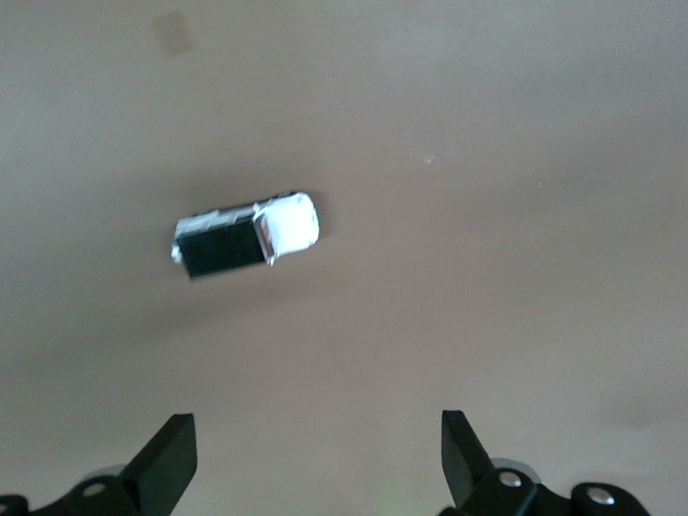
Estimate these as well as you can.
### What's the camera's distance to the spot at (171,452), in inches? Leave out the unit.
5.1

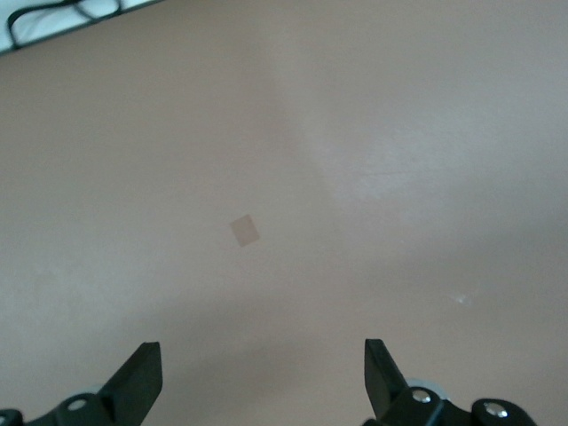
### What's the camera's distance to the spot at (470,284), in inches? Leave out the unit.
14.5

